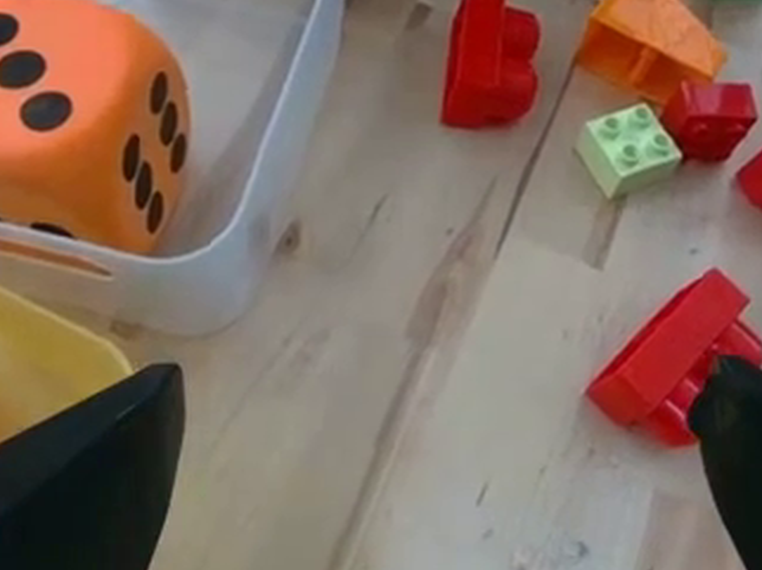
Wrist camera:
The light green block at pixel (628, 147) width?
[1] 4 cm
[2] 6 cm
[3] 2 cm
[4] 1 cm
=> [1] 4 cm
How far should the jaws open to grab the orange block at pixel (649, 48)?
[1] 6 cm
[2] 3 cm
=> [1] 6 cm
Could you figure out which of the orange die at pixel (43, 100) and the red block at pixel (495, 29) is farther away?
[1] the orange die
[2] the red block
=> [2] the red block
